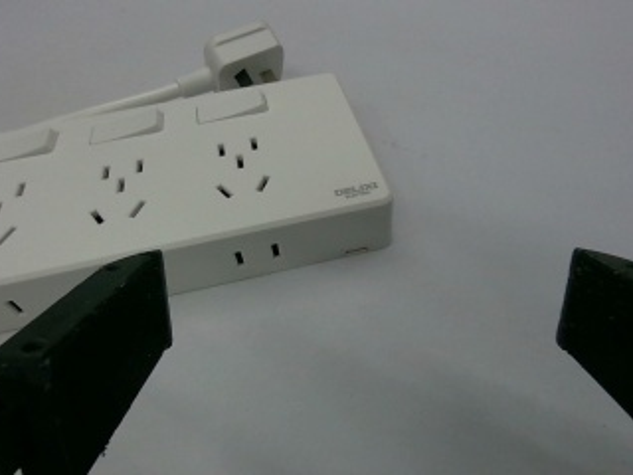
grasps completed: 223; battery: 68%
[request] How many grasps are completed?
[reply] 223 grasps have been completed.
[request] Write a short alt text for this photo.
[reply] A white power strip with its plug behind it lies on a pale surface, seen between two dark gripper fingers.
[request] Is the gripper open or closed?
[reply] Open
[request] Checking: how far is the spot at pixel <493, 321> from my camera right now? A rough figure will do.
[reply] The depth is 14 cm.
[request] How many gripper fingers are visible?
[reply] There are two gripper fingers in view.
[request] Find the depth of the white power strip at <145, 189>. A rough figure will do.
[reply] It's roughly 16 cm from the lens.
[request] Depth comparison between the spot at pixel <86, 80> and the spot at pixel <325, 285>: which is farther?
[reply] The farther one is the spot at pixel <86, 80>.
